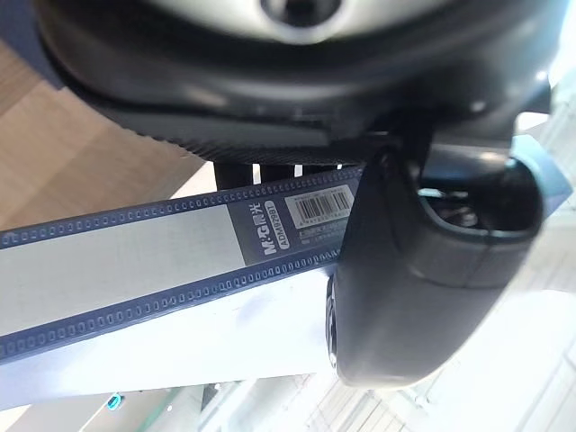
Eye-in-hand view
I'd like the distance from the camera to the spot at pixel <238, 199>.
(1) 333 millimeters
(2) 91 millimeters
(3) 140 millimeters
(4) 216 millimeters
(2)
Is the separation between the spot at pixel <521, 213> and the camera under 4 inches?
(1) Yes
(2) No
(1)
